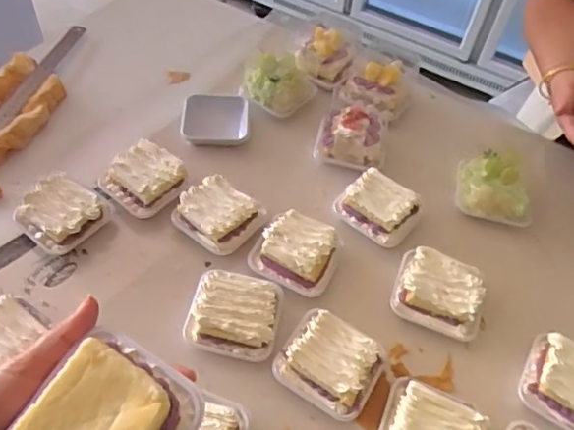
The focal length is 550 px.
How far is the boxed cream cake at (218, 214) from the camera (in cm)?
69.0
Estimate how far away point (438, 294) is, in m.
0.613
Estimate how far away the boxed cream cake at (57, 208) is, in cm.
68.3
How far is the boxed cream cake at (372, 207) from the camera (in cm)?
70.7
